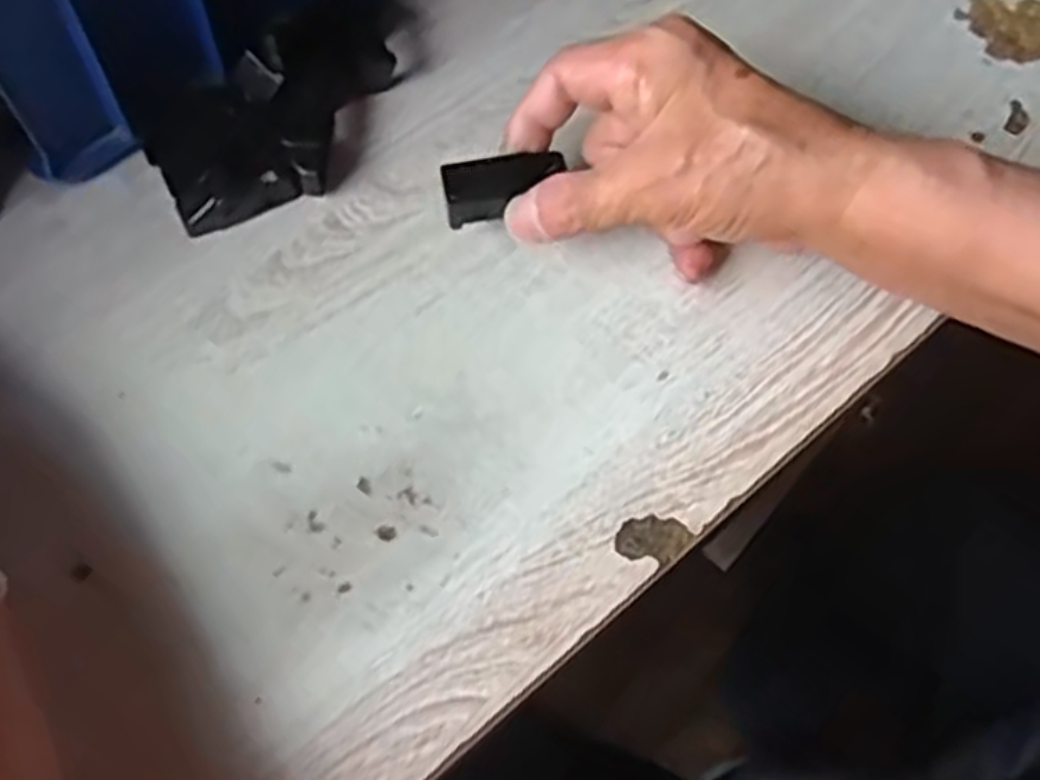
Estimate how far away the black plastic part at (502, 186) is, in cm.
40.7
